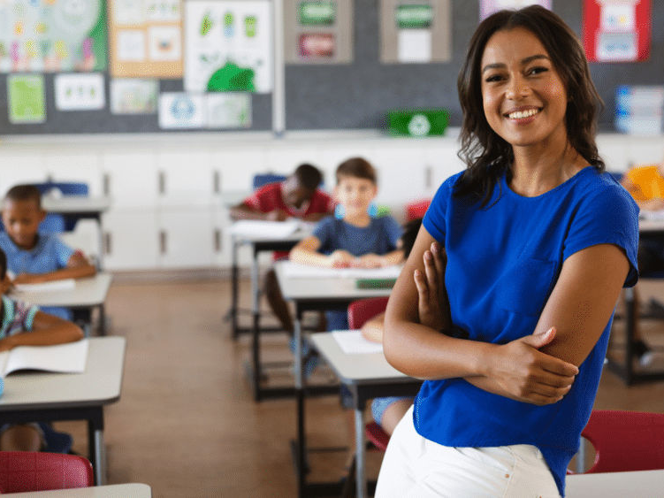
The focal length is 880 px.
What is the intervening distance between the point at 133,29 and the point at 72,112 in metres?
0.75

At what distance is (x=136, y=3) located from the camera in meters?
6.28

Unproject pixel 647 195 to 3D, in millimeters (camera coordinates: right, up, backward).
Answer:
(1766, 297, -4867)

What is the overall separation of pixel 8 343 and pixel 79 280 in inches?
40.5

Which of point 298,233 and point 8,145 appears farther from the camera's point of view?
point 8,145

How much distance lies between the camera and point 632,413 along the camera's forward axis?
1.69 m

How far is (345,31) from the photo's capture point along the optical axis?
21.3 ft

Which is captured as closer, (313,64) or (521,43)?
(521,43)

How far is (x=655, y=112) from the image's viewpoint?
6.45 meters

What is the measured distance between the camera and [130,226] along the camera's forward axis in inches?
243

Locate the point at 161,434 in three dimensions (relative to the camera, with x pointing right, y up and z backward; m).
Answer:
(-0.67, -0.73, -3.45)

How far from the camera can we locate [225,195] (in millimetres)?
5137

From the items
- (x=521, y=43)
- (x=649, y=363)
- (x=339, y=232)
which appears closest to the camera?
(x=521, y=43)

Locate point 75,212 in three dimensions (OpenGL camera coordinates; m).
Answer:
(-1.40, 0.20, -4.81)

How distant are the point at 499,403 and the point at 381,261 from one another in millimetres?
2236

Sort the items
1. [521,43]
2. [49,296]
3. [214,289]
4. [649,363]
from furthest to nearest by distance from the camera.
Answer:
[214,289], [649,363], [49,296], [521,43]

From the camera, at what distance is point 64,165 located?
6.08 metres

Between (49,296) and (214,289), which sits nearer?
(49,296)

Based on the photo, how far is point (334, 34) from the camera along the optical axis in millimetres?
6497

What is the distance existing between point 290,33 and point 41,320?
441 cm

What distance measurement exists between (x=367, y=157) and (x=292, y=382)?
260 cm

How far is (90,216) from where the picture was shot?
490cm

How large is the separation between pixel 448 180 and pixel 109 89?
18.0 feet
